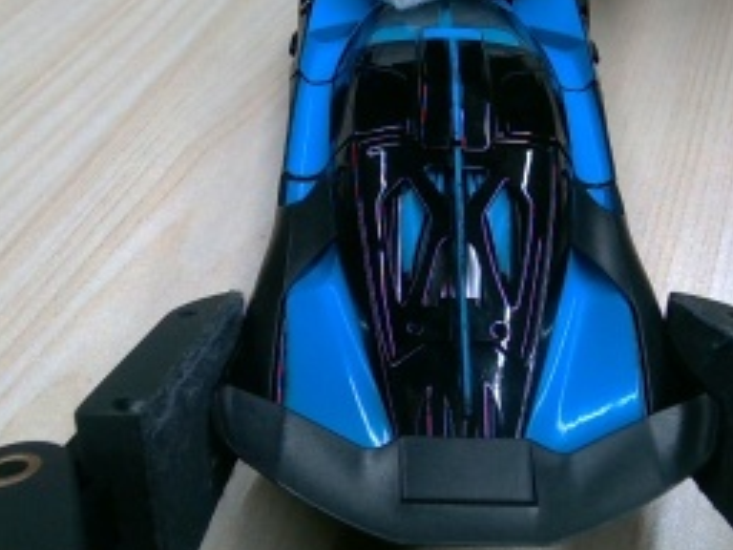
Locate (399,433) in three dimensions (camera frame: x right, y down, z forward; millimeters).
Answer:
(4, 20, 78)

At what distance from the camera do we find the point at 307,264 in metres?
0.09

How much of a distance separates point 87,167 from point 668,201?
13.7cm

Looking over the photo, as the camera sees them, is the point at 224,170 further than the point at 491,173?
Yes

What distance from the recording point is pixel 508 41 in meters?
0.11

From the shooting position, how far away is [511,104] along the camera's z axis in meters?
0.10

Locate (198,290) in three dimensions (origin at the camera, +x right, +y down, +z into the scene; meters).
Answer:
(-0.035, 0.003, 0.133)

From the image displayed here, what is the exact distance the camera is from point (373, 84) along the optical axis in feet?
0.34

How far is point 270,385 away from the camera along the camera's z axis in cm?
8.0

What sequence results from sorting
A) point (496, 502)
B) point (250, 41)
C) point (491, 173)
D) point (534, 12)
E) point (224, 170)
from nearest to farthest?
point (496, 502) < point (491, 173) < point (534, 12) < point (224, 170) < point (250, 41)

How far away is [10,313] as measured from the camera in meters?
0.13

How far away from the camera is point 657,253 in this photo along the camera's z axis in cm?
13.3

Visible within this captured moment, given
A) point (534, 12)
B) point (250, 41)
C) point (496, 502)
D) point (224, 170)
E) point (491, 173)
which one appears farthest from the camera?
point (250, 41)

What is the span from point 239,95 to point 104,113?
0.03 metres

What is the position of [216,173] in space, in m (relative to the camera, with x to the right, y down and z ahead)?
(-0.035, -0.024, 0.149)

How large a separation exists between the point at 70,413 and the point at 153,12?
0.12 meters

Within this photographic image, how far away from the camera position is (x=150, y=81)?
16.7 cm

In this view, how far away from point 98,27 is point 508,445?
0.17 m

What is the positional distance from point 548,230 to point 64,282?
0.10 metres

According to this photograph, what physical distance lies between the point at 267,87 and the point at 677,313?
11.9cm

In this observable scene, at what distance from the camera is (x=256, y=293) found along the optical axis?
91mm

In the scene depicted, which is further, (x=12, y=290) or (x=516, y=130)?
(x=12, y=290)
